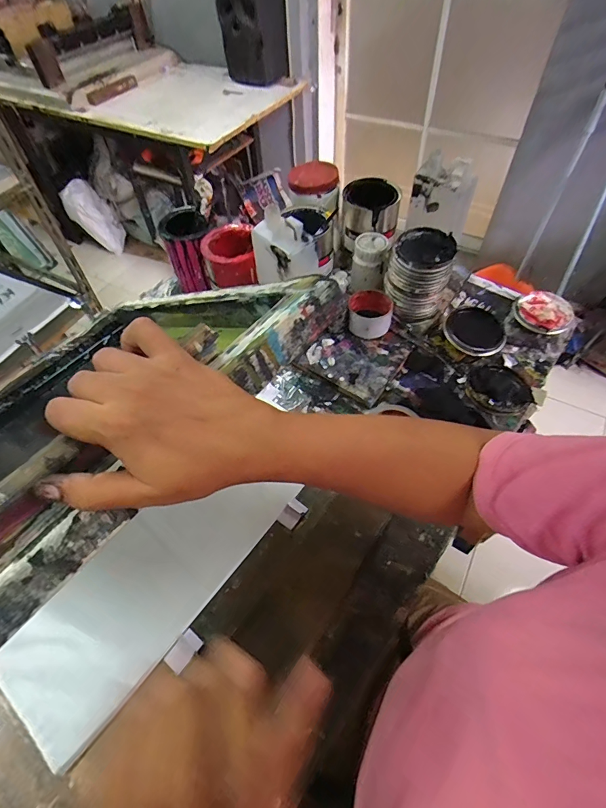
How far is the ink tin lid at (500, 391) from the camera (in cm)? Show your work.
Opposite edges: (465, 389), (531, 389)
Real span ≈ 11.1 cm
Apparent span = 531 − 465 = 66 px
Focal length ≈ 400 px
Distance = focal length × real span / apparent span = 400 × 11.1 / 66 = 67.3 cm
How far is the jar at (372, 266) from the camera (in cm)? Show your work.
Opposite edges: (374, 232), (364, 290)
Real span ≈ 11.3 cm
Apparent span = √((374 − 364)² + (290 − 232)²) = 59 px
Distance = focal length × real span / apparent span = 400 × 11.3 / 59 = 76.6 cm
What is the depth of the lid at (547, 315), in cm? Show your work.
Opposite edges: (512, 312), (574, 312)
Real span ≈ 11.6 cm
Apparent span = 574 − 512 = 62 px
Distance = focal length × real span / apparent span = 400 × 11.6 / 62 = 74.8 cm
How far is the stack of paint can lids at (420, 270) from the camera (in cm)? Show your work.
Opposite edges: (430, 227), (405, 323)
Real span ≈ 17.5 cm
Apparent span = √((430 − 405)² + (323 − 227)²) = 99 px
Distance = focal length × real span / apparent span = 400 × 17.5 / 99 = 70.7 cm
